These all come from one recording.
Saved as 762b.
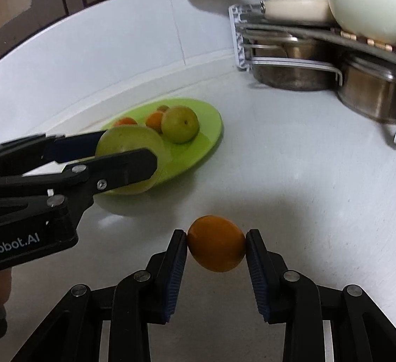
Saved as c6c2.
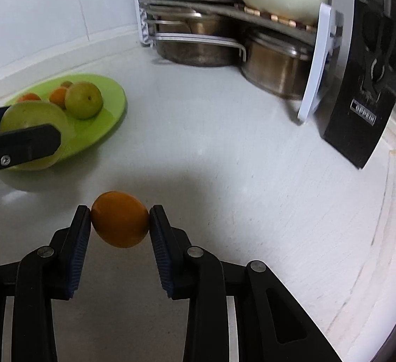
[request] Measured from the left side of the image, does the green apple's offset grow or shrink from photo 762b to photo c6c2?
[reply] shrink
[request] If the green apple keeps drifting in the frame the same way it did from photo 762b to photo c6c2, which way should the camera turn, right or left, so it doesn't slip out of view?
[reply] left
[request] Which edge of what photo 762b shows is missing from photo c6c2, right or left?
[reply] left
